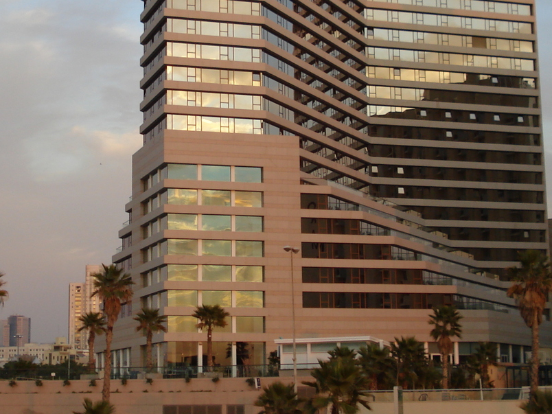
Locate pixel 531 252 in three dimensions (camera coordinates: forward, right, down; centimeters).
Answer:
(5949, 1569, 277)

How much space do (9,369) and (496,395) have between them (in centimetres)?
4297

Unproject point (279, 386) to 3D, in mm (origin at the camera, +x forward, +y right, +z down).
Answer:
(49450, 160, 9240)

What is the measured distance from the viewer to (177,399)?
70.1 metres

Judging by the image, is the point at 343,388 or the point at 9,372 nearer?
the point at 343,388

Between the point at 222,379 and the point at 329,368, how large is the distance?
2528 cm

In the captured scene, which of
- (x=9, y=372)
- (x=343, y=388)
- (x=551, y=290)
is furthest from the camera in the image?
(x=9, y=372)

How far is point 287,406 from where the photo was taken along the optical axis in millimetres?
48925

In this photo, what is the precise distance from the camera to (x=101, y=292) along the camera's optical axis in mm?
70110

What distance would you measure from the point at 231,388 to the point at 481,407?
81.0ft

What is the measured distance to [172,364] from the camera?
73.8m

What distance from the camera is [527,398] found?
50.6 meters

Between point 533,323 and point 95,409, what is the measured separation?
27563mm

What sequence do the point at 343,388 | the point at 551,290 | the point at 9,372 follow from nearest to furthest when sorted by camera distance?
the point at 343,388 < the point at 551,290 < the point at 9,372

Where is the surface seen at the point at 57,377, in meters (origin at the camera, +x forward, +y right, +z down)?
(71.44, -16.48, 12.87)

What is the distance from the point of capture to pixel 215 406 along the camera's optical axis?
70.1 m

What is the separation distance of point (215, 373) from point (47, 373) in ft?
41.8

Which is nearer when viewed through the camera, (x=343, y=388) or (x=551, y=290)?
(x=343, y=388)

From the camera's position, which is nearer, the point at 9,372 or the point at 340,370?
the point at 340,370

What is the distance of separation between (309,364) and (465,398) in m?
26.4

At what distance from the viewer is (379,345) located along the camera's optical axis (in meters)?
69.9

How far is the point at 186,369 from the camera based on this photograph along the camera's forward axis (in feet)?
235

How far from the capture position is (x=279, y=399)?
49075 mm
